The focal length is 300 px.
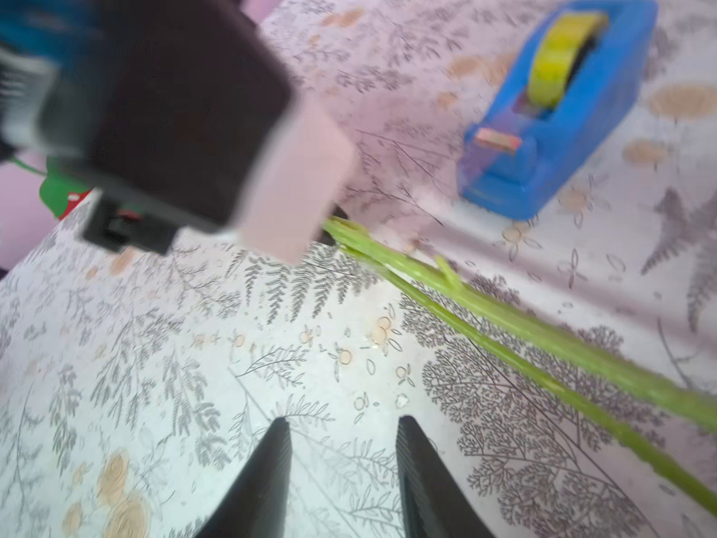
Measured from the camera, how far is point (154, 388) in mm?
235

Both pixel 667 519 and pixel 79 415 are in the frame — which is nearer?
pixel 667 519

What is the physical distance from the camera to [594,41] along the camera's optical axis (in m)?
0.162

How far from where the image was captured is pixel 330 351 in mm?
195

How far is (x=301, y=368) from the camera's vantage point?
0.646 ft

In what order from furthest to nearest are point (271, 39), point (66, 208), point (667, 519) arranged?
point (66, 208), point (271, 39), point (667, 519)

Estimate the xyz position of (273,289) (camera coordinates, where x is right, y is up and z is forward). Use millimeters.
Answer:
(-67, -15, 236)

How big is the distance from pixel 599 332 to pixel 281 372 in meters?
0.176

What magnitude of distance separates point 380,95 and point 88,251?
1.381ft

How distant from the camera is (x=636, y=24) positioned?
0.158 m

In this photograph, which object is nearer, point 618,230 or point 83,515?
point 618,230

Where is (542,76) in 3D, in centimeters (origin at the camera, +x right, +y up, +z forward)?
(9.8, 9.6, 16.8)

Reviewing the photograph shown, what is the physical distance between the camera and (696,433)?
0.124 metres

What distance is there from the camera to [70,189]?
1.717ft

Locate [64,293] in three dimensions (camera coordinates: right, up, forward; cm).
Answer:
(-36.9, -2.9, 36.2)

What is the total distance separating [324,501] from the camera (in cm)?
15.8

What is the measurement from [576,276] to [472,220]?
0.063 metres

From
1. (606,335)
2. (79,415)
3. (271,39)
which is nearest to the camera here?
(606,335)

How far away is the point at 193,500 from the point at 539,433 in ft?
0.647

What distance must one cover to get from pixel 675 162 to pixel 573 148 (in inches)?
2.11

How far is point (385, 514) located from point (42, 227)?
2.371 ft

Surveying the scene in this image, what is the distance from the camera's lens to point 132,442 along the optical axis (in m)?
0.220

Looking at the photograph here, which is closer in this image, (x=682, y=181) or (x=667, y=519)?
(x=667, y=519)
